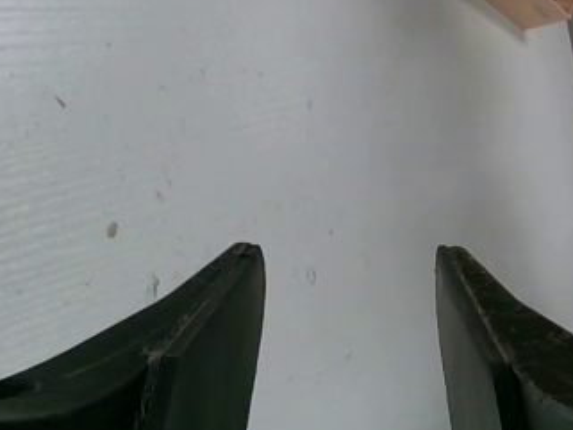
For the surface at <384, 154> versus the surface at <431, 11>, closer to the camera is the surface at <384, 154>.
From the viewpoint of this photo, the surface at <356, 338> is 35.5 cm away.
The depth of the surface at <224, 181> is 29.8 cm.
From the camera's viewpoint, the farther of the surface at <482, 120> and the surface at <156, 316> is the surface at <482, 120>.
